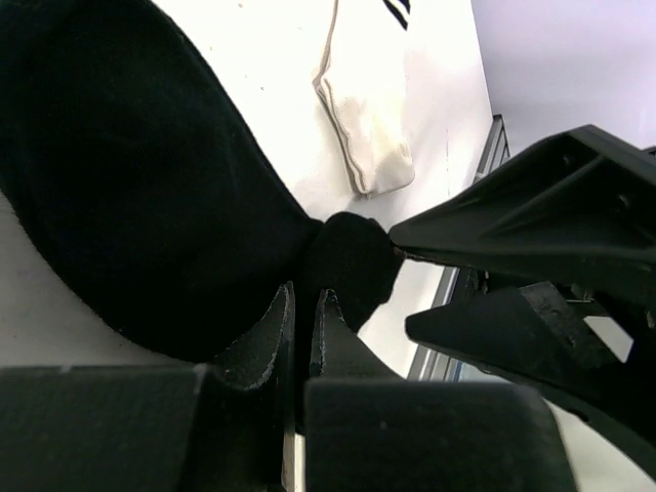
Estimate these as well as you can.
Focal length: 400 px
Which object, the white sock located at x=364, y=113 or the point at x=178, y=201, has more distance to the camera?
the white sock located at x=364, y=113

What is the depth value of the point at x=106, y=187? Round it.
~0.10 metres

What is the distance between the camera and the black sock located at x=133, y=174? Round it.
~0.10 metres

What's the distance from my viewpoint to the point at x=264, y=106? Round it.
~0.17 metres

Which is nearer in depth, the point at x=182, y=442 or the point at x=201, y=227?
the point at x=182, y=442

